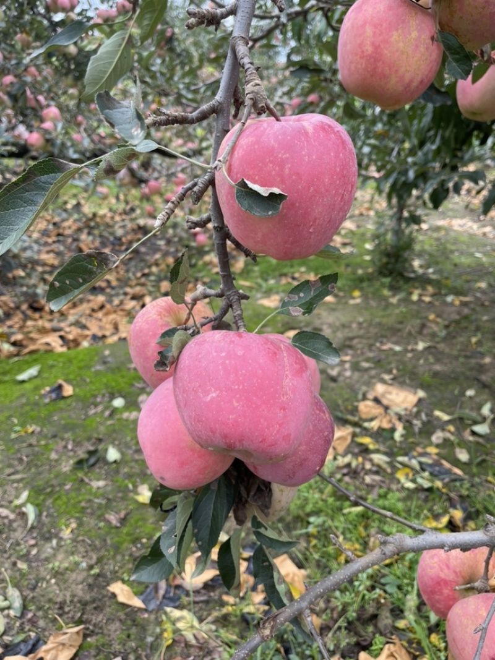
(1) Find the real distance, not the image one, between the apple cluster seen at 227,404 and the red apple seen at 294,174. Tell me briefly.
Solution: roughly 5.2 inches
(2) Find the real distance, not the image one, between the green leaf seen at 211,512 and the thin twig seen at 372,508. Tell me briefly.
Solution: roughly 5.2 inches
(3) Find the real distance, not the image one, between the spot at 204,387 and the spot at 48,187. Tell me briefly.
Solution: roughly 5.4 inches
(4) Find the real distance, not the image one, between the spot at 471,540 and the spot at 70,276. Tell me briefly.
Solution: roughly 12.3 inches
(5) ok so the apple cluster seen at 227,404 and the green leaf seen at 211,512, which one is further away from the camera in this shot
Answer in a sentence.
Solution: That would be the green leaf.
